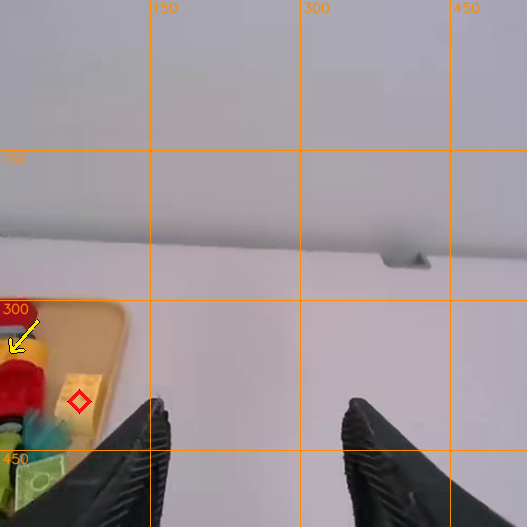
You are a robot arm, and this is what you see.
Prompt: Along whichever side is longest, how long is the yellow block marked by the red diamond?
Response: 5.3 cm

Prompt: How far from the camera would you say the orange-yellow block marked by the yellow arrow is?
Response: 39.1 cm

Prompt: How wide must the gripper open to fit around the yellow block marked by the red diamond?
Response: 3.6 cm

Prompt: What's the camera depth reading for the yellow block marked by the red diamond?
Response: 36.0 cm

